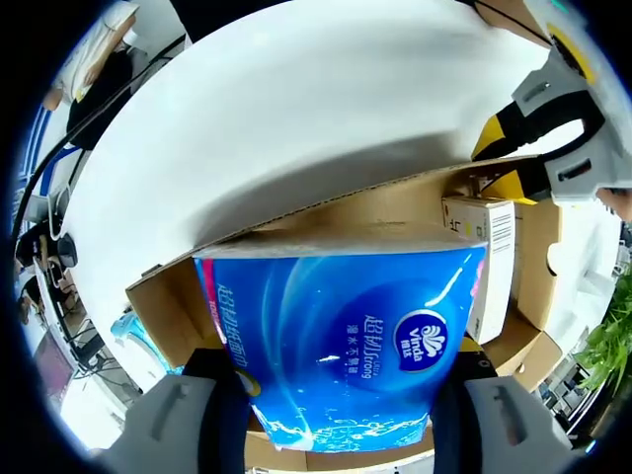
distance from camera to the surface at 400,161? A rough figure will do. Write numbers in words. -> Six inches
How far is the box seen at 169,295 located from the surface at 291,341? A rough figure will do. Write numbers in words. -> Five inches
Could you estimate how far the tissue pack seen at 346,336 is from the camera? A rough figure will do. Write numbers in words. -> Two inches
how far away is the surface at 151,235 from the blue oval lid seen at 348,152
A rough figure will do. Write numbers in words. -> No blue oval lid in this image
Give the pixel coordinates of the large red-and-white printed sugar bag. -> Large red-and-white printed sugar bag not visible
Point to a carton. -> 491,247
